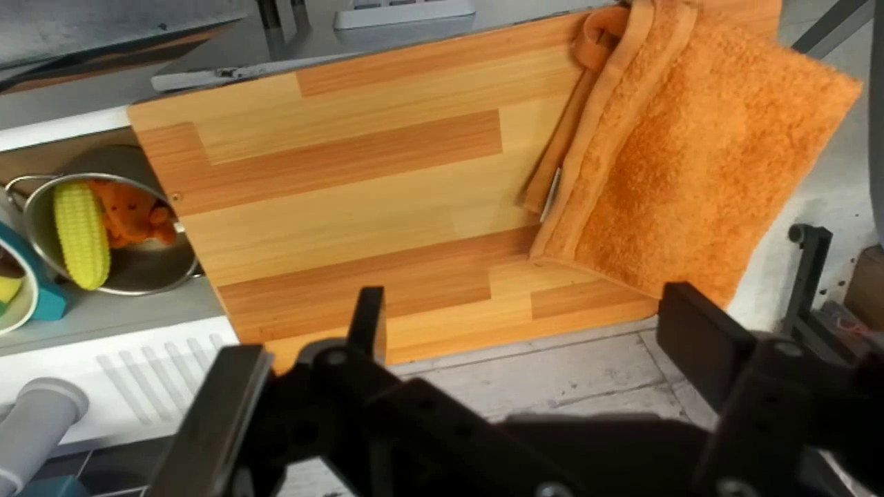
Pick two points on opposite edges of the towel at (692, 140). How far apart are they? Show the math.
Actual size ~ 17.1 cm
Edges: (624, 284), (745, 32)
Size in the image = sqrt((745 - 624)**2 + (284 - 32)**2) = 280 px
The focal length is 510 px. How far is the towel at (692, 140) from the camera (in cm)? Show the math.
Distance = focal length * actual size / size in the image = 510 * 17.1 / 280 = 31.1 cm
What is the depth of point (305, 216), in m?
0.344
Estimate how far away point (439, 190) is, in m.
0.343
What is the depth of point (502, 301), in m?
0.395
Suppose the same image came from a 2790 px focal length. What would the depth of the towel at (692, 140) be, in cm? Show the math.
Distance = focal length * actual size / size in the image = 2790 * 17.1 / 280 = 170.4 cm
